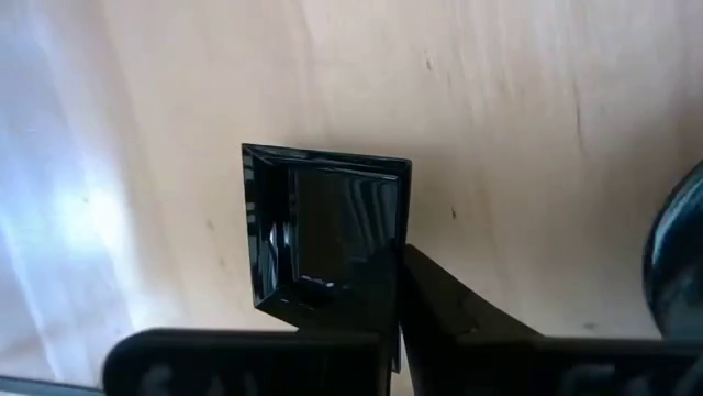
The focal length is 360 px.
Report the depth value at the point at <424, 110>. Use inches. It's 4.4in away.
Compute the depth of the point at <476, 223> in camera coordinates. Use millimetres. It's about 112mm away.
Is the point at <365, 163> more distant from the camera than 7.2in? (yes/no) No
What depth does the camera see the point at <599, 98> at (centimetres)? The point at <599, 98> sits about 9.4cm away.
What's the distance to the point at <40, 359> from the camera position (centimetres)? Somewhere near 21.9cm.
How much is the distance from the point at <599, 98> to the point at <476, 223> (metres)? 0.047m or so.
